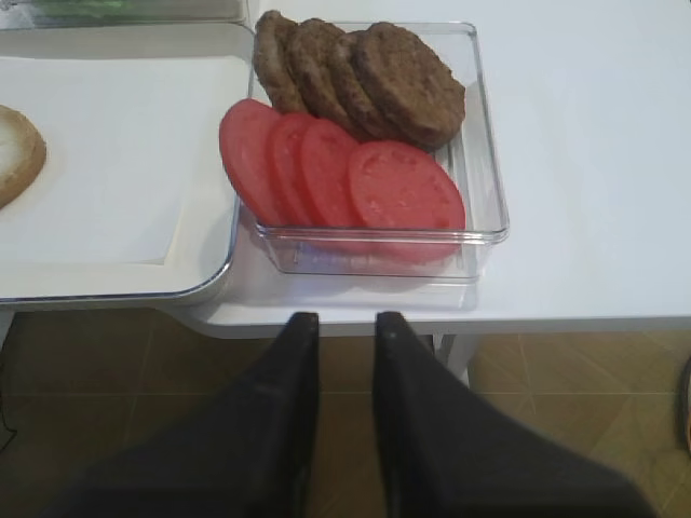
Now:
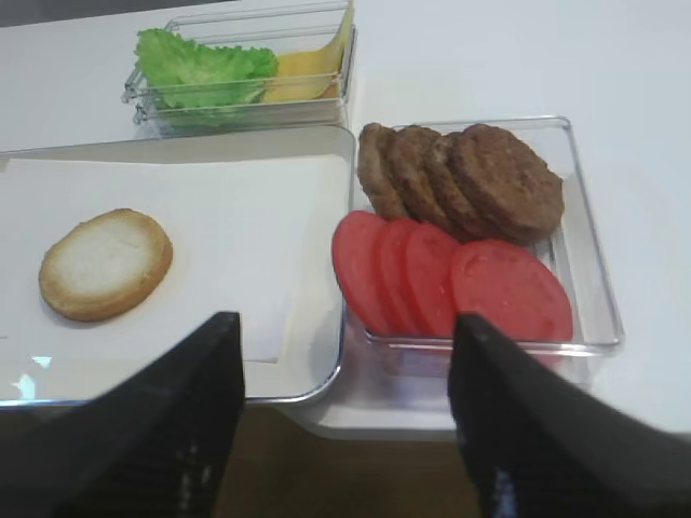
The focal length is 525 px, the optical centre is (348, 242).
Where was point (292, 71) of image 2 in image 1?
out of view
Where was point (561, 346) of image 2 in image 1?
[453, 236]
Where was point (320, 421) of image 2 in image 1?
[208, 319]
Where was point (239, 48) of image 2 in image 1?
out of view
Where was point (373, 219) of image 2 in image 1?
[267, 110]
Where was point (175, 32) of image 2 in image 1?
out of view
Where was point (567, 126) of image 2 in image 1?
[472, 33]
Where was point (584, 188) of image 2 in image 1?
[484, 92]
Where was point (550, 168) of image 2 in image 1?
[453, 76]
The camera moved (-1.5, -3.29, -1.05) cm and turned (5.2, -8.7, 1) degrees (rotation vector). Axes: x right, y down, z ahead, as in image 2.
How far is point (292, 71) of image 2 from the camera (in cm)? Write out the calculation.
In image 1: out of view, so can't triangulate
Depth ≈ 50.2 cm
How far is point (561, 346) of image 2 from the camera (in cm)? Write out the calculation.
In image 1: (453, 236)
Lens distortion: small
Corrected for the turn = (453, 236) rotated by (-5.2, 8.7, -1) degrees = (540, 282)
Parallax in y = 282 - 346 = -64 px
Pixels from centre = 282 - 242 = 40 px
Depth = (focal length * move down - pixels from centre * move ahead) / parallax = (525 * (-3.29) - 40 * (-1.05)) / (-64) = (-1727.25 - (-42)) / (-64) = -1685.25 / (-64) = 26.3 cm
